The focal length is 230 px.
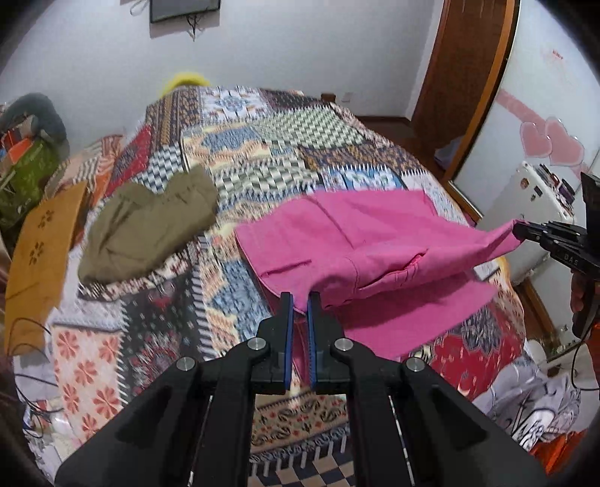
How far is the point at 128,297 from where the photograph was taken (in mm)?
243

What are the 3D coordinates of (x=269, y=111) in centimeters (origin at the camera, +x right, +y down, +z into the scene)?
(-9.0, -37.4, 58.5)

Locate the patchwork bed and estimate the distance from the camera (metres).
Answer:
(263,150), 0.421 metres

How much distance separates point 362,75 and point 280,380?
2.104 meters

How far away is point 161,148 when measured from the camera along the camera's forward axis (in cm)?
43.9

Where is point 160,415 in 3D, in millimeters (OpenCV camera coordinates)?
(-42, 52, 44)

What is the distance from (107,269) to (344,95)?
198.8 cm

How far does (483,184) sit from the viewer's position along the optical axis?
105.9cm

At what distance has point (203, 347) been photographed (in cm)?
17.6

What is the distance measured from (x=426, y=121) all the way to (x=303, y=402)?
246.2cm

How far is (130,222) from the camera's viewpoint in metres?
0.293

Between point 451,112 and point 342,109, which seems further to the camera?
point 451,112

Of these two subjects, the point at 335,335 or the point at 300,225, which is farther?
the point at 300,225

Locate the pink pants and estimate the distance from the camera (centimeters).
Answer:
[360, 240], 22.7 centimeters

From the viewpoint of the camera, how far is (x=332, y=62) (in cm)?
133.3

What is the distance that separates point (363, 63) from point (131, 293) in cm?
206.0

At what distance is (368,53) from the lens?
4.401 feet

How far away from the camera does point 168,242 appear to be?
0.268 m

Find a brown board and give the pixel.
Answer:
(41,255)
